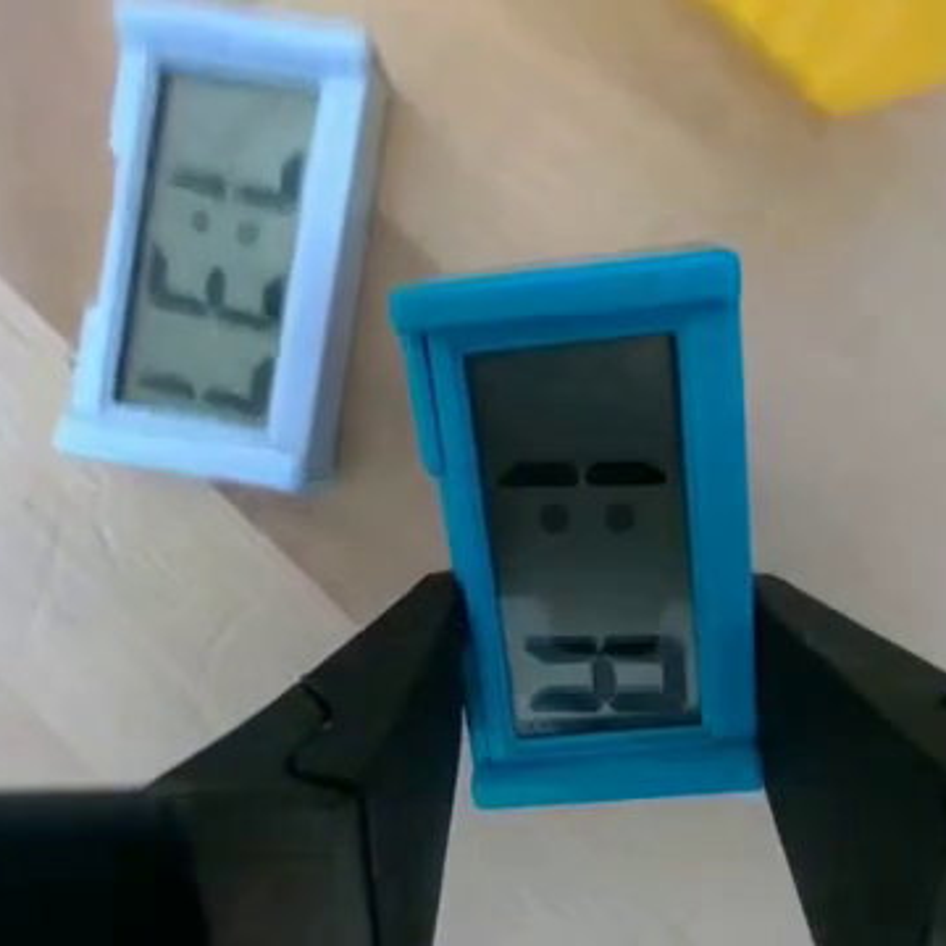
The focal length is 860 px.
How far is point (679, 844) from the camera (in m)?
0.130
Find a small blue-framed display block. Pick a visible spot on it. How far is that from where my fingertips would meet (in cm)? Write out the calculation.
Where the fingertips would meet: at (612, 613), depth ≈ 10.9 cm
Small blue-framed display block: at (666, 292), depth ≈ 8.2 cm
Ahead = object depth - fingertip depth = 8.2 - 10.9 = -2.7 cm
Right of the fingertips ≈ 0.3 cm
Down from the fingertips ≈ -3.5 cm
Total distance = √(ahead² + right² + down²) = √((-2.7)² + 0.3² + (-3.5)²) = 4.4 cm
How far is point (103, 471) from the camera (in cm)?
13.0
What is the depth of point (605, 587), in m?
0.095
